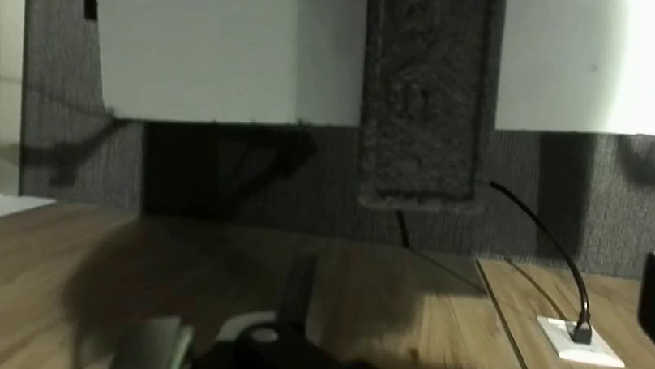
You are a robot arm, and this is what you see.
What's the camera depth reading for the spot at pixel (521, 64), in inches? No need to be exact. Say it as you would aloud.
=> nine inches
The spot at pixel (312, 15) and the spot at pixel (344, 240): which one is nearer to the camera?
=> the spot at pixel (312, 15)
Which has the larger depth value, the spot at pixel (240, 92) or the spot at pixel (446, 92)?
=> the spot at pixel (240, 92)
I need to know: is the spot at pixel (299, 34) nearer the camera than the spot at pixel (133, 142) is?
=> yes
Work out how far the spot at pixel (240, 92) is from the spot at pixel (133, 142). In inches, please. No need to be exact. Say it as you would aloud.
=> forty-six inches
